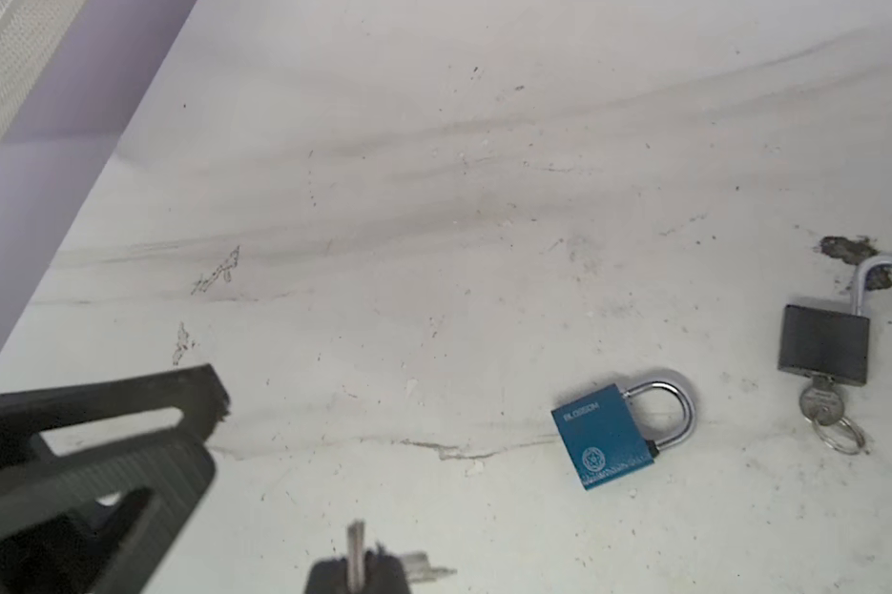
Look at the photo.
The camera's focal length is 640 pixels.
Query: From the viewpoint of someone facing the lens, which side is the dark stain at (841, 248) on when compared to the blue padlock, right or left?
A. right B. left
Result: B
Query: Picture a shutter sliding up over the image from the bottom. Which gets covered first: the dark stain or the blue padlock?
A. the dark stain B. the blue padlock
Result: B
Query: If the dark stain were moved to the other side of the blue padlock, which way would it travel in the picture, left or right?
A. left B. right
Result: A
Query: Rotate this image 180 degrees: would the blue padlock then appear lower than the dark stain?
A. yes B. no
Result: B
